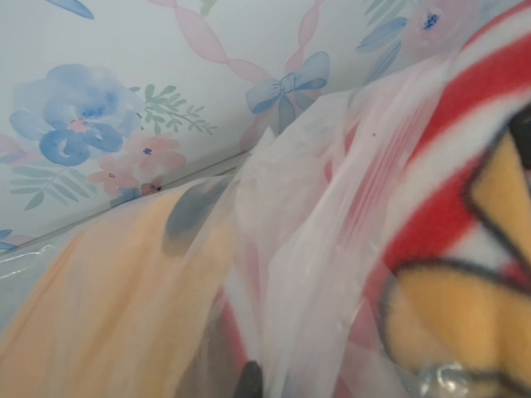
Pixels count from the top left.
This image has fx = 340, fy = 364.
Prompt: Should the end effector go left or right so it's aligned with the blanket at <521, 320>?
Response: right

Prompt: How much further along its pointing direction must the tool tip go to reach the level of the blanket at <521, 320> (cm)? Just the number.
Response: 2.6

